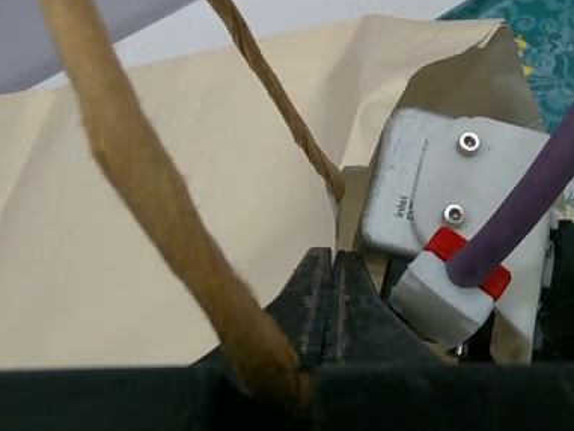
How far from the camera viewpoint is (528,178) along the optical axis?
0.323 feet

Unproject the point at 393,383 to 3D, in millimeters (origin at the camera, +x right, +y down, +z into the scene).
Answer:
(6, 10, 34)

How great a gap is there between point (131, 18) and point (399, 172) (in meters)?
0.450

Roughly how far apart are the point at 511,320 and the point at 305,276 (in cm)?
4.9

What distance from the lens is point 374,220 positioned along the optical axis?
13.7cm

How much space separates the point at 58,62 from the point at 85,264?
8.38 inches

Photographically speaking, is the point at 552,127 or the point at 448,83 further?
the point at 552,127

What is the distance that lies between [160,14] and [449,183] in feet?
1.501

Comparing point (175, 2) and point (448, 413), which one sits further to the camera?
point (175, 2)

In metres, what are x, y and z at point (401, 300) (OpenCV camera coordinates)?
(0.025, 0.018, 0.124)

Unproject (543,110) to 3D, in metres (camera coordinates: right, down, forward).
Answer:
(0.174, -0.071, 0.381)

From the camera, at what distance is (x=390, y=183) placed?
5.54 inches

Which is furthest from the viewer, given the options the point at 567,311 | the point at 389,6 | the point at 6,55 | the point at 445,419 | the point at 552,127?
the point at 6,55

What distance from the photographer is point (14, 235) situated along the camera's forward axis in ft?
1.465

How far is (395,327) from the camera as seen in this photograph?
0.092 metres

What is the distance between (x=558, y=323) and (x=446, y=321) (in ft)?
0.256

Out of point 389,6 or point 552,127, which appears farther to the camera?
point 389,6

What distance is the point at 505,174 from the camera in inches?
5.40

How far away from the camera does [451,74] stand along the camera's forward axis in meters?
0.181

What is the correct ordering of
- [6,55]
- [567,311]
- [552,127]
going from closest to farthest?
[567,311], [552,127], [6,55]

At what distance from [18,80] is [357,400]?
1.850 ft

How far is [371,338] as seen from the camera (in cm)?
8.8

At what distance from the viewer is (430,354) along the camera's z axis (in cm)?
8.0
